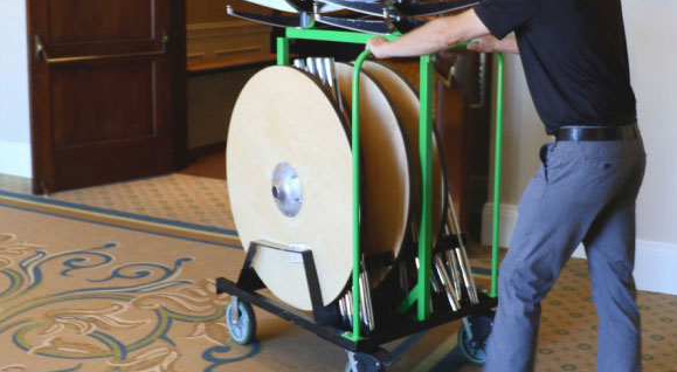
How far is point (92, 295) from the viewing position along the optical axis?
451 cm

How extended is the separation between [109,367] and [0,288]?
114cm

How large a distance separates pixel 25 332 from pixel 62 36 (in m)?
2.79

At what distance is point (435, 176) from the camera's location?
3.53 meters

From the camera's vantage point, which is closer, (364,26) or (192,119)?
(364,26)

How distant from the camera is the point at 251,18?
3634 millimetres

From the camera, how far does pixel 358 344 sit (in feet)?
10.9

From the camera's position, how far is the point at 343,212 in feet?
11.0

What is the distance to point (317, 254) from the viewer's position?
351cm

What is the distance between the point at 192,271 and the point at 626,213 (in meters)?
2.44

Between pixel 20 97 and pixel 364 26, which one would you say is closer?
pixel 364 26

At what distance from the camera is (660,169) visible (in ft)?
15.0

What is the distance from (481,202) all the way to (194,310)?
5.83 feet

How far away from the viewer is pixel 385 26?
3308 millimetres

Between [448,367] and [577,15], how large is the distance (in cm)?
148

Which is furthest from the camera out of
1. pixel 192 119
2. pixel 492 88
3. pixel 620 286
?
pixel 192 119

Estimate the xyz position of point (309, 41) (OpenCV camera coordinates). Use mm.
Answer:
(-262, -1304, 9033)

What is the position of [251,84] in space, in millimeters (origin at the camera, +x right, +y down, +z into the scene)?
(-314, -369, 3664)

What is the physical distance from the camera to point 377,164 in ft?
11.4

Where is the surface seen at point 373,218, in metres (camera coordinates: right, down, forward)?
(0.12, 0.11, 3.51)

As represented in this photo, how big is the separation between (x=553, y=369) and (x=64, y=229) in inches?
119

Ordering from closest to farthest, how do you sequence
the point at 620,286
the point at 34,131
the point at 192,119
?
the point at 620,286
the point at 34,131
the point at 192,119

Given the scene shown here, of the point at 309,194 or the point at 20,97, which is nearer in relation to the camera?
the point at 309,194
